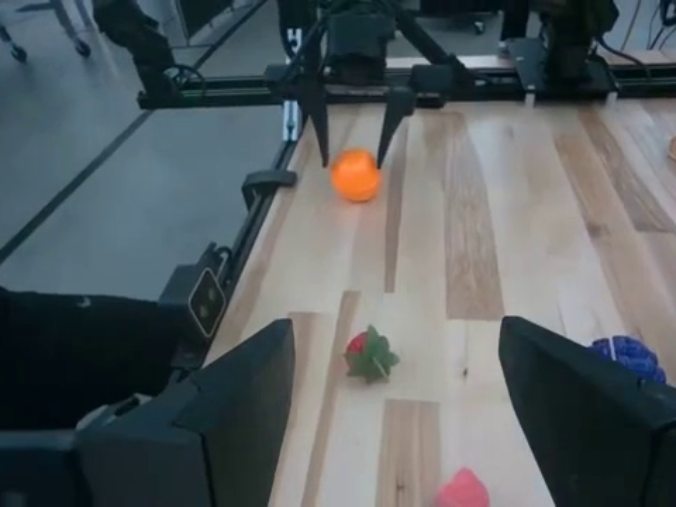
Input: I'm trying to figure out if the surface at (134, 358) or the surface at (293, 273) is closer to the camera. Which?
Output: Should be the surface at (293, 273).
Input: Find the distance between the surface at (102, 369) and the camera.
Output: Its depth is about 71.4 cm.
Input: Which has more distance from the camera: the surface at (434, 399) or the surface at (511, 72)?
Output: The surface at (511, 72).
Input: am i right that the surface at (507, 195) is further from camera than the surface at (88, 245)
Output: no
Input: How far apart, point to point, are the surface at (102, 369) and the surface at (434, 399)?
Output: Roughly 59.2 cm in a straight line.
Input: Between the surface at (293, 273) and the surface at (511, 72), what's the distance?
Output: That's roughly 47.5 cm.
